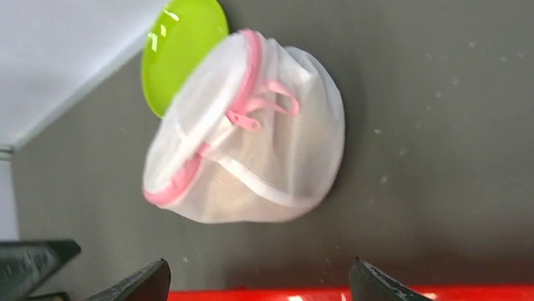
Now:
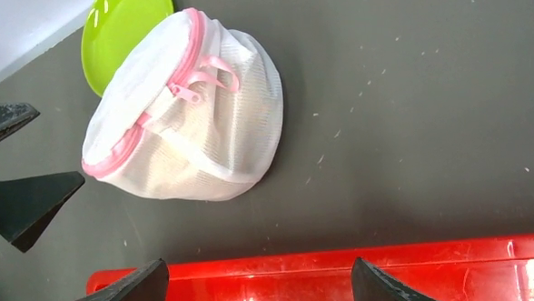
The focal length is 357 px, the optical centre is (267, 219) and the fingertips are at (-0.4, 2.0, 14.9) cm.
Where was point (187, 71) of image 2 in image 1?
[246, 98]
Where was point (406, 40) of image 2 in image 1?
[484, 45]
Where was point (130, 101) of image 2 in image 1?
[189, 131]
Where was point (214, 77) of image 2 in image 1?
[273, 102]
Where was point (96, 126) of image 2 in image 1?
[157, 155]
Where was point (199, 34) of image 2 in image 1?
[257, 59]
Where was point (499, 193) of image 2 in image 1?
out of view
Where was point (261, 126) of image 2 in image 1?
[321, 149]
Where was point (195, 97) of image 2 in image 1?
[254, 124]
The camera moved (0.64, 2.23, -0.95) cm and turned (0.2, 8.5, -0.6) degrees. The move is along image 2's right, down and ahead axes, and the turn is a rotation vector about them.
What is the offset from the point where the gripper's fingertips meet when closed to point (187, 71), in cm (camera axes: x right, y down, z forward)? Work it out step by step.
In image 1: (246, 98)
Lens distortion: small
Without the rotation = (246, 98) rotated by (-0.2, -8.5, 0.6) degrees = (193, 97)
Parallax in y = 97 - 71 = 26 px
Pixels from centre = 97 - 219 = -122 px
Depth = (focal length * move down - pixels from centre * move ahead) / parallax = (357 * 2.23 - (-122) * (-0.95)) / 26 = (796.11 - 115.9) / 26 = 680.21 / 26 = 26.2 cm
Right of the camera = (x - centre x) * depth / focal length = (187 - 267) * 26.2 / 357 = -5.9 cm
Down from the camera = (y - centre y) * depth / focal length = (71 - 219) * 26.2 / 357 = -10.9 cm
From the fingertips = (right, down, depth) - fingertips = (-5.9, -10.9, 26.2) - (-0.4, 2.0, 14.9) = (-5.5, -12.9, 11.3) cm
Between the fingers? no
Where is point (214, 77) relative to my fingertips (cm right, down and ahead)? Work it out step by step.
In image 1: (273, 102)
Lens distortion: small
Without the rotation = (273, 102) rotated by (-0.2, -8.5, 0.6) degrees = (221, 102)
Parallax in y = 102 - 77 = 25 px
Pixels from centre = 102 - 219 = -117 px
Depth = (focal length * move down - pixels from centre * move ahead) / parallax = (357 * 2.23 - (-117) * (-0.95)) / 25 = (796.11 - 111.15) / 25 = 684.96 / 25 = 27.4 cm
Right of the camera ~ -4.2 cm
Down from the camera ~ -11.0 cm
From the fingertips = (right, down, depth) - fingertips = (-4.2, -11.0, 27.4) - (-0.4, 2.0, 14.9) = (-3.8, -13.0, 12.5) cm
Between the fingers? no
